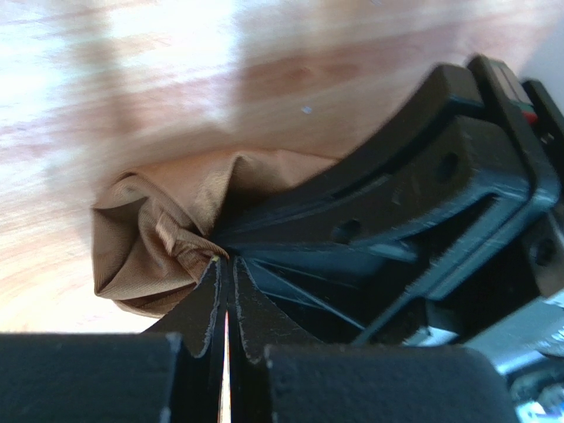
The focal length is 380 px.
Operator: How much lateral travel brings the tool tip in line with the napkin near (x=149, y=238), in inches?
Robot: Just about 1.3 inches to the left.
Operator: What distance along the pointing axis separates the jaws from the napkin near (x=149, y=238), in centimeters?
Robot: 1.0 centimeters in the pointing direction.
